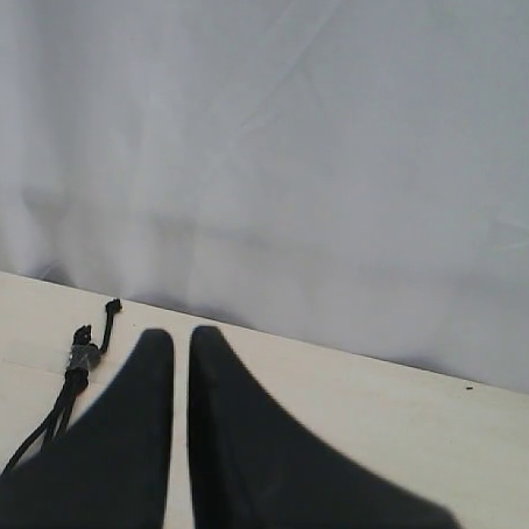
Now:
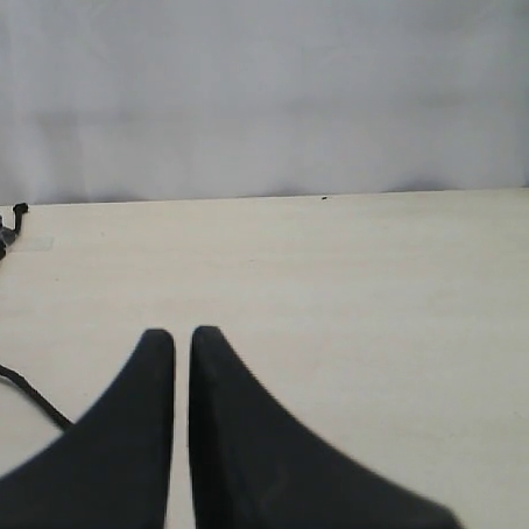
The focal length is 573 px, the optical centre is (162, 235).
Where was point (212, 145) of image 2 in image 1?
[347, 294]
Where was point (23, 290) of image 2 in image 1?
hidden
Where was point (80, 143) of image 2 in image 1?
[193, 254]
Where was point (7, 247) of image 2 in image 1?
[90, 374]
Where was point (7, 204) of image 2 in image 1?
[100, 293]
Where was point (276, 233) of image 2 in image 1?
[406, 441]
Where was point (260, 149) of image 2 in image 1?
[405, 314]
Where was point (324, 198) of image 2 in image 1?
[469, 388]
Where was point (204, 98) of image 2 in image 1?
[352, 246]
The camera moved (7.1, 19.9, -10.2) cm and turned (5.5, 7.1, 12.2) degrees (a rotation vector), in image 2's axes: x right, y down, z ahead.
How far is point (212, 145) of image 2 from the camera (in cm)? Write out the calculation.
Match in image 1: (347, 294)
Lens distortion: small
Corrected for the turn = (347, 294) rotated by (-5.5, -7.1, -12.2) degrees = (287, 315)
Shift in y = 315 - 145 = 170 px
Pixels from centre = 315 - 235 = 80 px
Depth = (focal length · move down - pixels from centre · move ahead) / shift = (573 · 19.9 - 80 · (-10.2)) / 170 = (11402.7 - (-816)) / 170 = 12218.7 / 170 = 71.9 cm
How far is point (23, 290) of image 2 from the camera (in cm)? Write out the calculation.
Match in image 1: hidden, so can't triangulate
Estimated depth ≈ 57.0 cm
